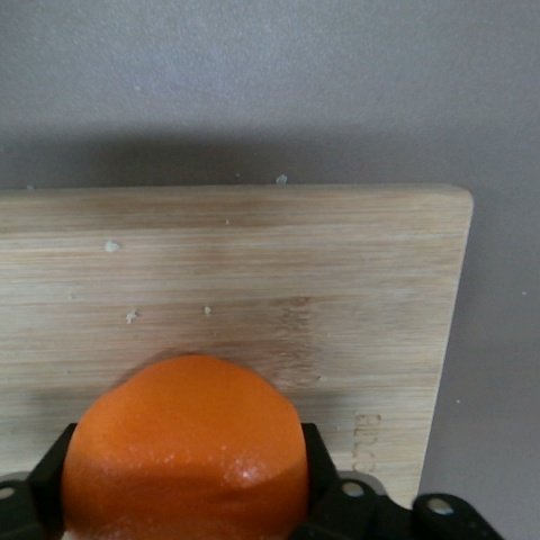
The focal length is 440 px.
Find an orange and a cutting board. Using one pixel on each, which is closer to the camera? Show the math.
Orange: at (189, 452), depth ≈ 11.2 cm
Cutting board: at (7, 306), depth ≈ 14.1 cm
Comparison: 11.2 < 14.1
Closer: orange
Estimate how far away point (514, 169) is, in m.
0.148
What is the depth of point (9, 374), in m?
0.150
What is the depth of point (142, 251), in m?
0.137
